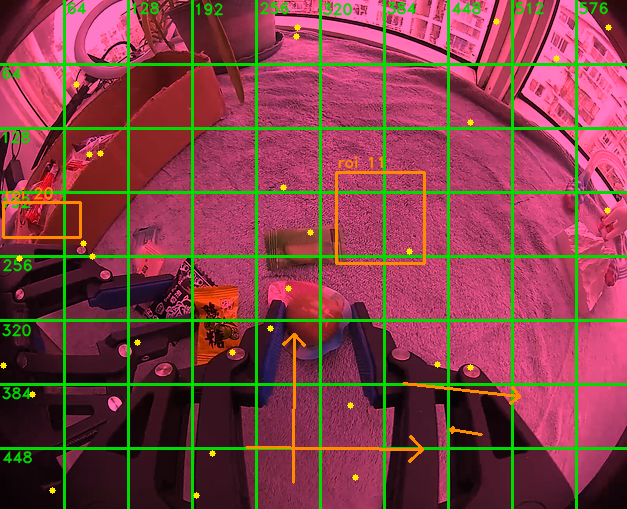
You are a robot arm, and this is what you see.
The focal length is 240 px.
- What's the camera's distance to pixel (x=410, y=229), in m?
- about 0.145 metres
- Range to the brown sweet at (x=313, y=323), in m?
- about 0.107 metres
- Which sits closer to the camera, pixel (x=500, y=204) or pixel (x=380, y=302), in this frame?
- pixel (x=380, y=302)
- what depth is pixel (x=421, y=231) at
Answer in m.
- about 0.144 metres
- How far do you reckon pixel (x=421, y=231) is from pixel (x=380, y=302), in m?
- about 0.054 metres
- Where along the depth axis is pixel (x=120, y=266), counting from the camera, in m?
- about 0.143 metres
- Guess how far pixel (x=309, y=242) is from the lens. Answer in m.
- about 0.140 metres
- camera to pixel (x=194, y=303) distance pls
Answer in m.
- about 0.121 metres
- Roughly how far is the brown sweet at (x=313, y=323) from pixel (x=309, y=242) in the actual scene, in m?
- about 0.050 metres
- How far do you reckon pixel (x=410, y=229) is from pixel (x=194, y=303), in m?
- about 0.137 metres
